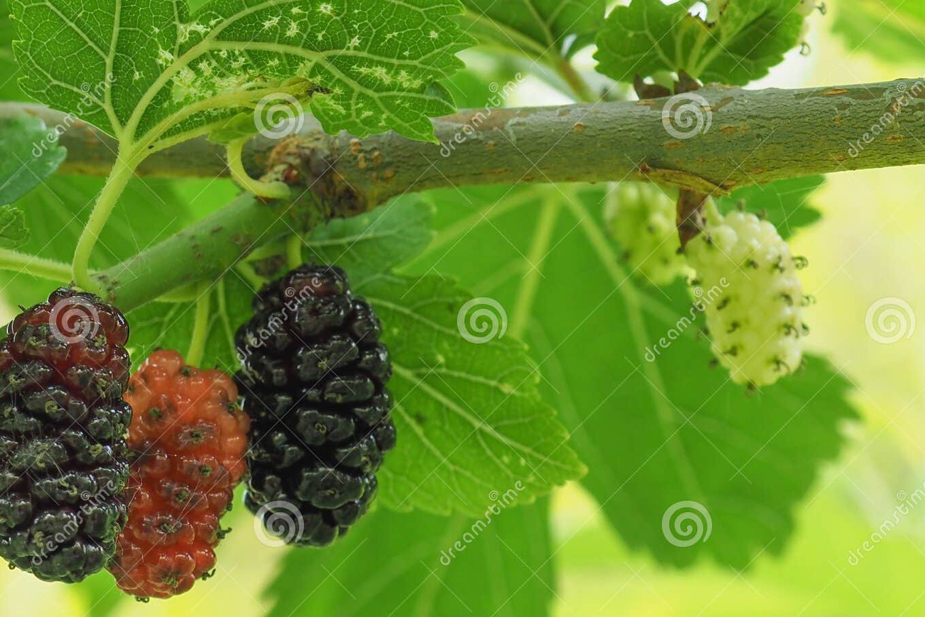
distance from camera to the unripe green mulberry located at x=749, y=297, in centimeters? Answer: Around 14.8 cm.
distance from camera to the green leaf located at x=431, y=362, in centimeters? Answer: Around 15.0 cm.
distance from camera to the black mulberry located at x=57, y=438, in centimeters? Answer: Around 11.7 cm.
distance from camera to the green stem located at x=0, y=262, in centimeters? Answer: Around 12.9 cm.
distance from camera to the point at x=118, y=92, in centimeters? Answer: Around 12.7 cm.
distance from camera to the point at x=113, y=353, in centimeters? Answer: Around 12.1 cm.
